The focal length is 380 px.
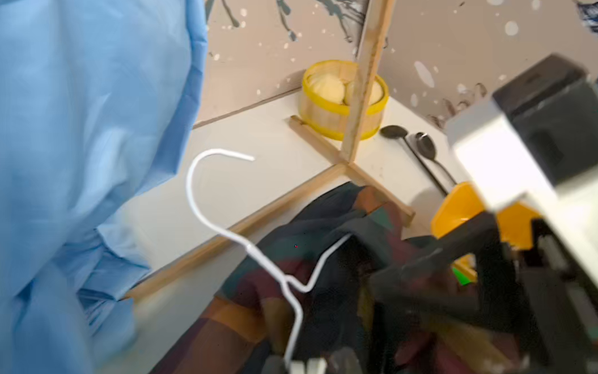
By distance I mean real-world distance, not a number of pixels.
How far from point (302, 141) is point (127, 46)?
1.348 ft

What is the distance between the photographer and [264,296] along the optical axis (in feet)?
0.96

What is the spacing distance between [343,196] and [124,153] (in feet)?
0.74

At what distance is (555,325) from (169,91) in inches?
13.88

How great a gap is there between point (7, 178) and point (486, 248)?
0.30 meters

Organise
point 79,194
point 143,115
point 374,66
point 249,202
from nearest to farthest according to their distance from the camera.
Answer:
point 79,194, point 143,115, point 374,66, point 249,202

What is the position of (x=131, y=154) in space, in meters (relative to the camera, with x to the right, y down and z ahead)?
(-0.167, -0.031, 0.379)

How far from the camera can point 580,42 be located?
1.906 feet

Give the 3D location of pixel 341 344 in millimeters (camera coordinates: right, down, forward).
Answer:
(30, 102, 277)

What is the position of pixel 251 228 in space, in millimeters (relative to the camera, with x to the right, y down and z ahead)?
(-66, 52, 533)

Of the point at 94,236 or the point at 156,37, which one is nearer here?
the point at 156,37

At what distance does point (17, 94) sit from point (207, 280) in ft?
0.99

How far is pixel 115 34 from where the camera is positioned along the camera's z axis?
0.924 ft

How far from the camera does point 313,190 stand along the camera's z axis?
601mm

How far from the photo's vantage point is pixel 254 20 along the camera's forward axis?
69.0cm

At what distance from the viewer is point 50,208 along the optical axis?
297mm

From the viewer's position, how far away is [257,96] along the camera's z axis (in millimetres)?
781

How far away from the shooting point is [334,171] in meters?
0.62

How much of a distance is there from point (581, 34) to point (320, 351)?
0.61 metres

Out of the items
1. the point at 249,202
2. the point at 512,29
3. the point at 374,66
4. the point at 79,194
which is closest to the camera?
the point at 79,194

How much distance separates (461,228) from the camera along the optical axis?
0.690ft

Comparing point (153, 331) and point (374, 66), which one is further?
point (374, 66)

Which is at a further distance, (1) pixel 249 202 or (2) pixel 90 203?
(1) pixel 249 202
